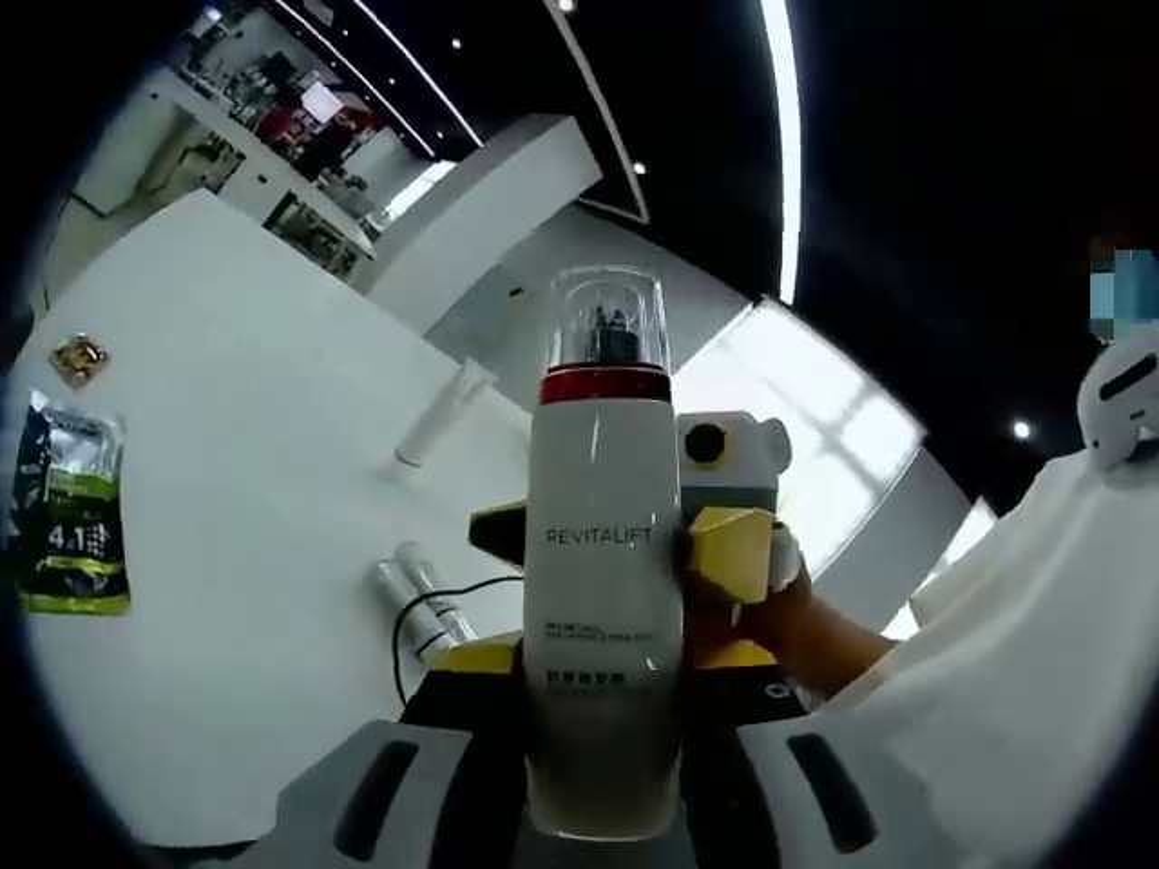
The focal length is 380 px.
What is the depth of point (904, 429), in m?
2.210
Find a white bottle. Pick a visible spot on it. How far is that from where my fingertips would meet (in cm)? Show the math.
Where the fingertips would meet: at (588, 603), depth ~ 12.4 cm
White bottle: at (602, 596), depth ~ 8.1 cm
Forward = object depth - fingertip depth = 8.1 - 12.4 = -4.3 cm
Right of the fingertips ~ 0.4 cm
Down from the fingertips ~ -1.9 cm
Straight-line distance = sqrt(forward**2 + right**2 + down**2) = sqrt((-4.3)**2 + 0.4**2 + (-1.9)**2) = 4.7 cm
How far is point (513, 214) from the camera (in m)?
2.618
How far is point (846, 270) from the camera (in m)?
2.007
